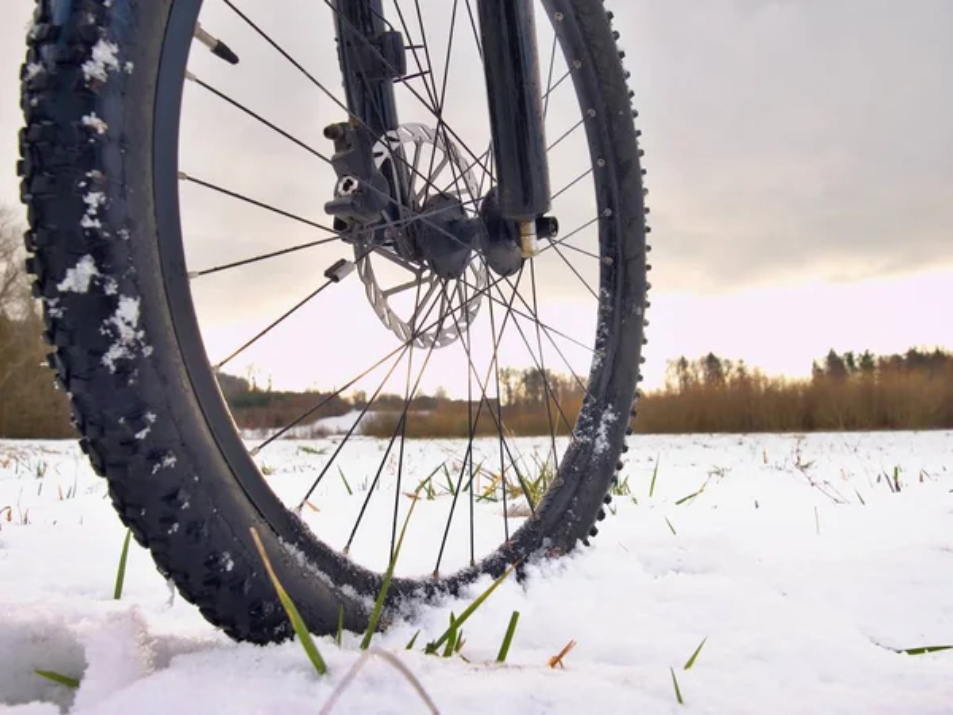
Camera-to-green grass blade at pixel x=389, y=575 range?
83.4 centimeters
